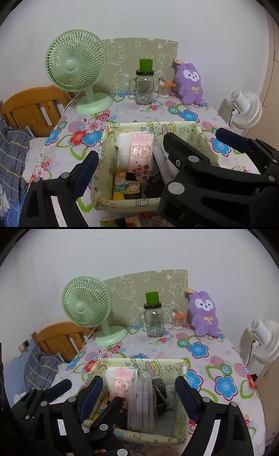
How far apart are the pink tissue pack @ 142,154 and the pale yellow cartoon-print fabric bin @ 101,154 in real space, point to point?
Answer: From the pink tissue pack @ 142,154 to the pale yellow cartoon-print fabric bin @ 101,154 it is 7.5cm.
What depth does the camera see the purple plush rabbit @ 190,84 at?
Answer: The camera's distance to the purple plush rabbit @ 190,84 comes out to 46.8cm.
Could you estimate how far the yellow cartoon pack @ 126,185 is from the camera?
Answer: The camera depth at the yellow cartoon pack @ 126,185 is 17.4cm.
If I'm looking through this camera, how far away is the pale yellow cartoon-print fabric bin @ 101,154?
Answer: From the look of it, the pale yellow cartoon-print fabric bin @ 101,154 is 16.1cm from the camera.
Determine whether the point at 90,42 or the point at 149,117 is closer to the camera.
Answer: The nearer to the camera, of the point at 90,42 and the point at 149,117, is the point at 90,42.
From this vantage point, how far off is the point at 116,83?
Answer: From the look of it, the point at 116,83 is 55.7cm from the camera.
